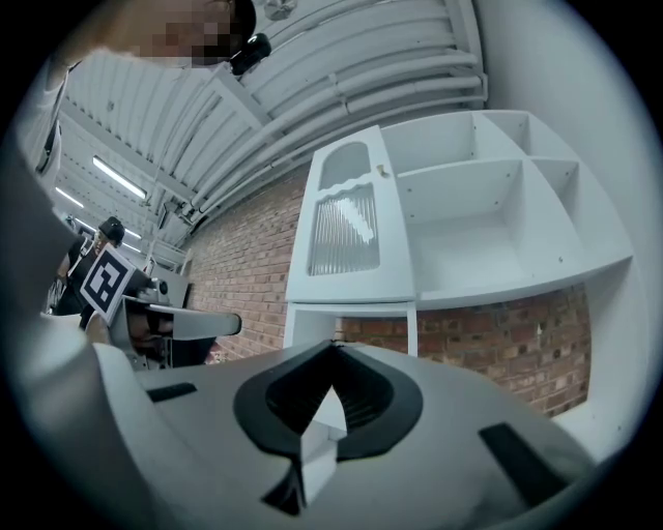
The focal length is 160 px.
### Estimate the distance between the camera and the point at x=355, y=184.
About 40.8cm

### Estimate the camera's range to the point at x=202, y=203.
About 187.5cm

### The point at x=274, y=200 or the point at x=207, y=264, farther from camera?
The point at x=207, y=264

### Give me the depth of the point at x=292, y=235.
About 96.4cm

### Say the depth of the point at x=349, y=227.
About 38.0cm

### depth of the point at x=299, y=267
About 39.7cm

### How much is the distance from the point at x=299, y=267 to the point at x=292, y=235?
About 62.0cm

